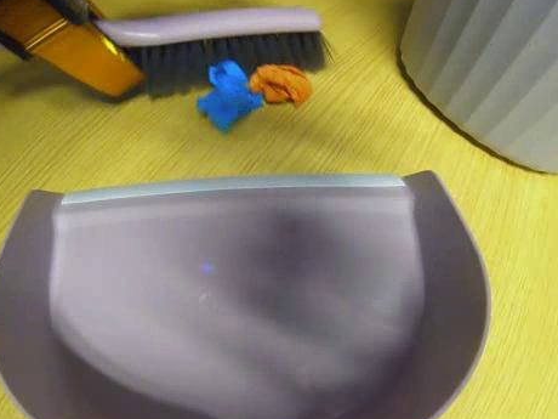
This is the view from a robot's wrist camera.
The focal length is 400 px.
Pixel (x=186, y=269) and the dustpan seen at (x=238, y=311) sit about 3 cm from each other.
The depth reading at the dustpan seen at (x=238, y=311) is 17 cm.
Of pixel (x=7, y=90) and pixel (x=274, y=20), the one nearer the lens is pixel (x=274, y=20).
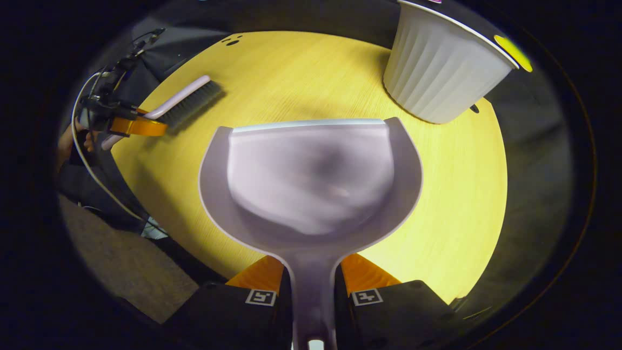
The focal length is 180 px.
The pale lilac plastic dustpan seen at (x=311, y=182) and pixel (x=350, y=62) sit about 35 cm from each other.
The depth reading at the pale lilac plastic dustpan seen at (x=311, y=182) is 18 cm.
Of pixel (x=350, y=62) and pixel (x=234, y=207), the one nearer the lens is pixel (x=234, y=207).
